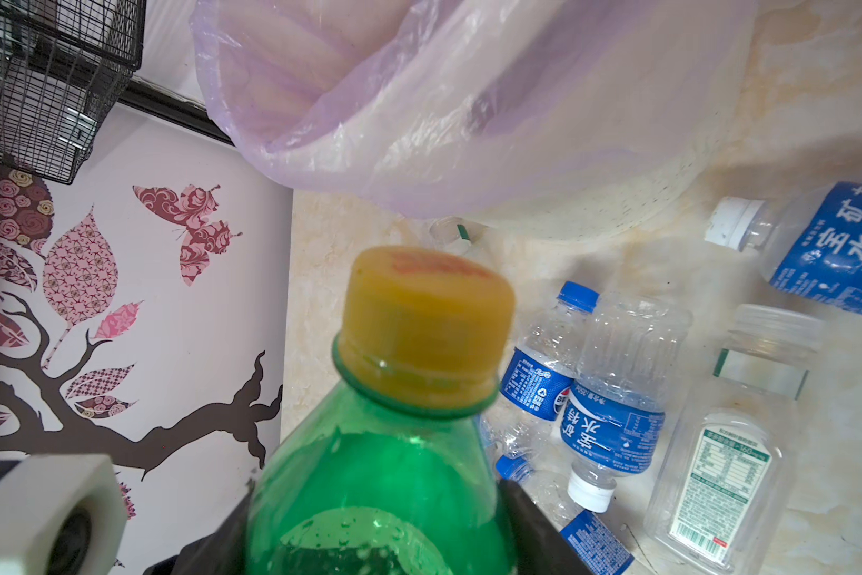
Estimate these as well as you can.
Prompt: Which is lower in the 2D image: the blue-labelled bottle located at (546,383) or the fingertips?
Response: the fingertips

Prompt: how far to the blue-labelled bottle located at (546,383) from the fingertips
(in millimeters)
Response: 253 millimeters

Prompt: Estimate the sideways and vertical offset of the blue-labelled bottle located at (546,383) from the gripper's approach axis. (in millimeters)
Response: 143 millimeters right, 108 millimeters down

